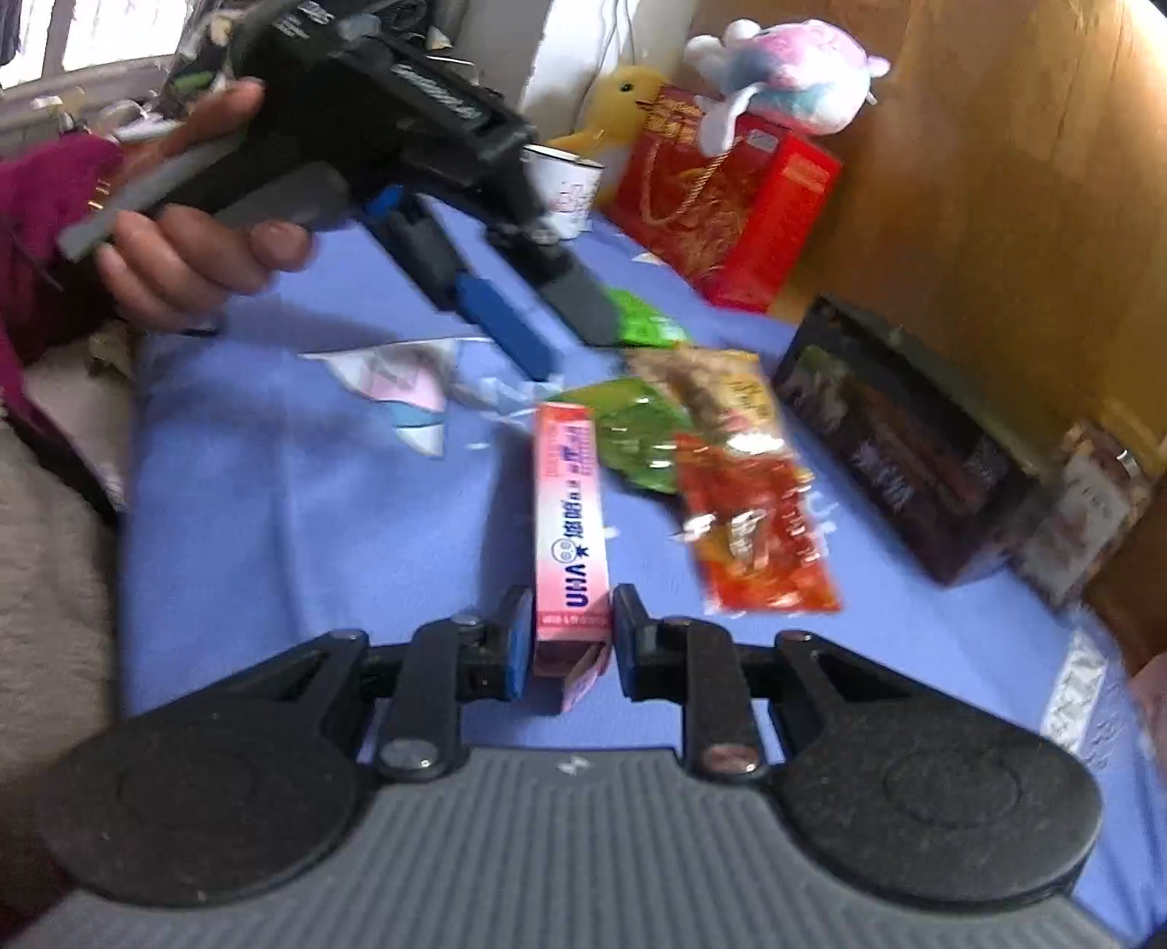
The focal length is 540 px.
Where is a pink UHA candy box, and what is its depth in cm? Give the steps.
Location: (572, 525)
Endpoints: (536, 556), (606, 556)
Size in pixels = 606 - 536 = 70 px
Real size ≈ 1.9 cm
Distance = focal length · real size / size in pixels = 540 · 1.9 / 70 = 14.7 cm
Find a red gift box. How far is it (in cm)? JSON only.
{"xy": [720, 197], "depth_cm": 47.7}
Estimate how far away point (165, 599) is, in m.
0.131
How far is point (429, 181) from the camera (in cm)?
15.4
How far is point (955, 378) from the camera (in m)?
0.345
